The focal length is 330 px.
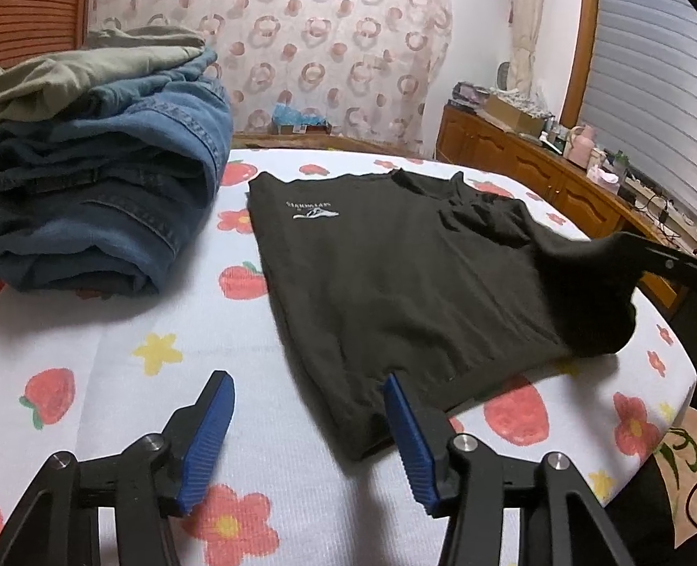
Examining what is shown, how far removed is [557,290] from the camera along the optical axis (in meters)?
0.239

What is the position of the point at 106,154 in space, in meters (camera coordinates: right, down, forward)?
(-0.120, -0.069, 0.129)

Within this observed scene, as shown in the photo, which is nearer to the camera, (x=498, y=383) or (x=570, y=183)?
(x=498, y=383)

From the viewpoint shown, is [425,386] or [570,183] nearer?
[425,386]

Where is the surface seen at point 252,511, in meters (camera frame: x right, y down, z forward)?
(-0.032, 0.080, 0.094)

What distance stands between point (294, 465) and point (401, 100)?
2.231 meters

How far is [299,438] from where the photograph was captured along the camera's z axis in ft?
0.402

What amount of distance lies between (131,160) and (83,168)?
0.091 ft

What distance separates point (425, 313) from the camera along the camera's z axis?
18.2 cm

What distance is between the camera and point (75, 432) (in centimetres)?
9.5

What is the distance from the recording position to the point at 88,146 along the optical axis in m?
0.119

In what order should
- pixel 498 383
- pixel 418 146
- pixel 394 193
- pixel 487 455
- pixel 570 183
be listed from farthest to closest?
pixel 418 146
pixel 570 183
pixel 394 193
pixel 498 383
pixel 487 455

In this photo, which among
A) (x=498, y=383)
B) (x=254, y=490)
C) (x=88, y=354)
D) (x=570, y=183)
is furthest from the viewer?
(x=570, y=183)

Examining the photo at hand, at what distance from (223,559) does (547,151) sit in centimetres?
194.4

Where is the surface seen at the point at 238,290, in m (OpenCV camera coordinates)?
(-0.062, 0.004, 0.183)

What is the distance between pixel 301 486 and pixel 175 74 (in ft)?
0.875

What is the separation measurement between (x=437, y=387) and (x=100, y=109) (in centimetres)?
21.0

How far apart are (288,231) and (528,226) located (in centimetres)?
22.8

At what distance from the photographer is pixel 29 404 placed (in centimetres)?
9.3

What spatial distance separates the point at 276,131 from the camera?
5.865 ft

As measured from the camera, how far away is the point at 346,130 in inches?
77.93

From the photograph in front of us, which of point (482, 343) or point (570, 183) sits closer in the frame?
point (482, 343)

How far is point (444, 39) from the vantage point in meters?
1.714
